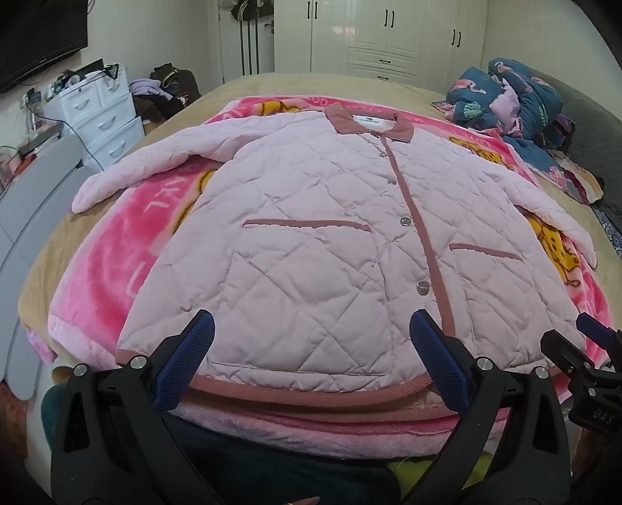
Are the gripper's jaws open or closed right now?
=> They are open.
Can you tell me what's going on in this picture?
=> A pale pink quilted jacket is laid out flat on a bed in a bedroom, with black gripper jaws with blue pads in the foreground.
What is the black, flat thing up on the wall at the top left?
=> It looks like a wall-mounted television.
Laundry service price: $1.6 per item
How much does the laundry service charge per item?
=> $1.6 per item
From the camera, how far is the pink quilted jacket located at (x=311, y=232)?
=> Approximately 25.1 centimetres
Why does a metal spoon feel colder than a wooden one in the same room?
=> Metal conducts heat away from your hand faster than wood does.
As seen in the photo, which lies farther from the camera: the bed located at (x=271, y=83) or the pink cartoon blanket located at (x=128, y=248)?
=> The bed
